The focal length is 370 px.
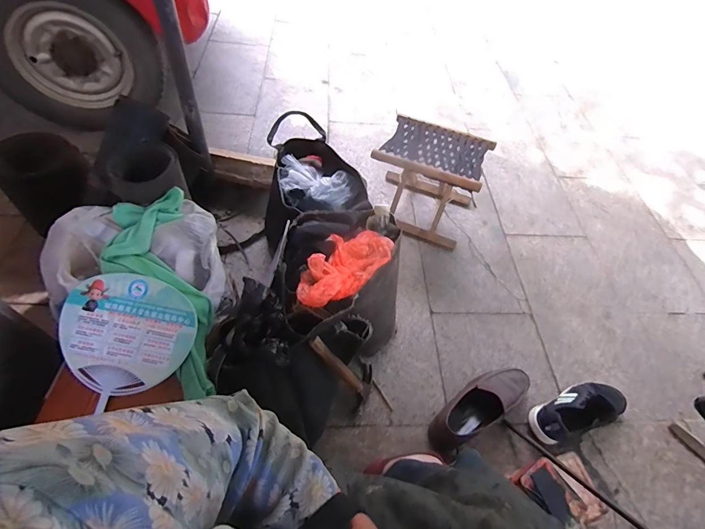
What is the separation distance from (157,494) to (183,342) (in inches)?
18.52

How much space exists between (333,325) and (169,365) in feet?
0.973

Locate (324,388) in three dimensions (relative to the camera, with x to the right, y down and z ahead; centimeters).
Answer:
(-6.0, 26.4, 79.1)

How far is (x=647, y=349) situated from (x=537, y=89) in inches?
52.98

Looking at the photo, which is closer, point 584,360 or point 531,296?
point 584,360

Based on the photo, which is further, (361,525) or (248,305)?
(248,305)

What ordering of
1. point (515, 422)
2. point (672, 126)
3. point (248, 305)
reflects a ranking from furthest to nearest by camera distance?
1. point (672, 126)
2. point (515, 422)
3. point (248, 305)

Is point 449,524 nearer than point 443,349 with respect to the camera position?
Yes

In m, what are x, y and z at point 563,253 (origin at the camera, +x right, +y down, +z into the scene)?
(0.693, -0.036, 1.214)

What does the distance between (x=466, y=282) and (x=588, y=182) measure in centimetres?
74.2

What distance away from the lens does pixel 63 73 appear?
1.465 metres

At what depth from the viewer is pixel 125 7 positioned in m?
1.234

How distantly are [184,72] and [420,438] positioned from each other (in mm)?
1059

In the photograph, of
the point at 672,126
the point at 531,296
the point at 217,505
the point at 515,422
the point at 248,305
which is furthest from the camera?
the point at 672,126

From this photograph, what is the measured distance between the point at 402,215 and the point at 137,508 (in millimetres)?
1169

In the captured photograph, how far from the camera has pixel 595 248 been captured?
1.237 meters

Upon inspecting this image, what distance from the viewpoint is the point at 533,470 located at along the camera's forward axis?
72.8 centimetres

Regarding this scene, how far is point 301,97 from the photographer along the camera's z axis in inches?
63.85

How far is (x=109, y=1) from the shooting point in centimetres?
123.5

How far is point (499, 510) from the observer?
0.433 m

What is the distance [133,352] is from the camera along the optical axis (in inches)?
25.81

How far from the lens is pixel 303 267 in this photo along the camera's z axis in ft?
2.799

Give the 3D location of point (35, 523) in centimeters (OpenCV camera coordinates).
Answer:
(-12.4, 10.1, 14.5)
